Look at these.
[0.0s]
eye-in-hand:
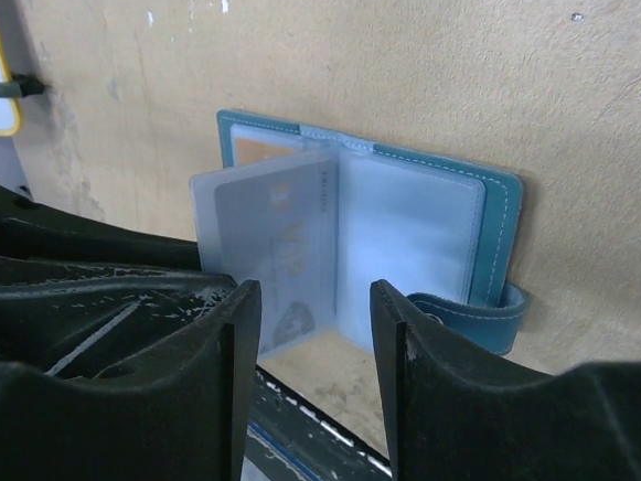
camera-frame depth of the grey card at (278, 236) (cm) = 17.8
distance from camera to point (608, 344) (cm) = 14.0
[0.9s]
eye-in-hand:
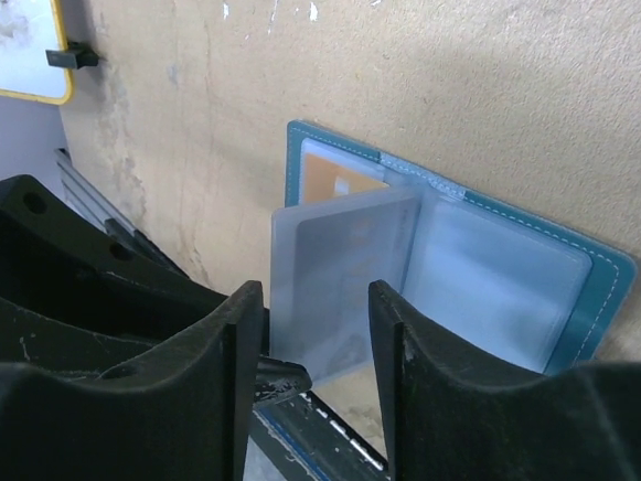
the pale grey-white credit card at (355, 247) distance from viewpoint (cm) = 16.2
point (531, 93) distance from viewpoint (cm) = 13.5
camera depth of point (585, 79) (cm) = 12.3
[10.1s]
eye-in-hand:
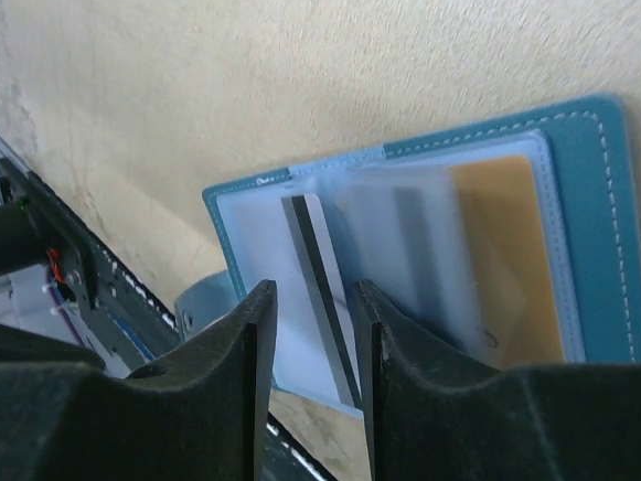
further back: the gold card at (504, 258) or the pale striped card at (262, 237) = pale striped card
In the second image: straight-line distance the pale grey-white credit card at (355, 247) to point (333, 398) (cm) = 15.4
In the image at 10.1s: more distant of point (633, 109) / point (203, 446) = point (633, 109)
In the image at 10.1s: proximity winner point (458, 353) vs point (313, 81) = point (458, 353)
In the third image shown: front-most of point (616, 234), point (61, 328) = point (616, 234)
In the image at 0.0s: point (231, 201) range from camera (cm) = 16.0
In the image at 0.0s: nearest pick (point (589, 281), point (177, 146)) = point (589, 281)
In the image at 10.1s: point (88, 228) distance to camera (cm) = 35.1
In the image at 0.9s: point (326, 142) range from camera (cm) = 20.5
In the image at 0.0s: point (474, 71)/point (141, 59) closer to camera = point (474, 71)
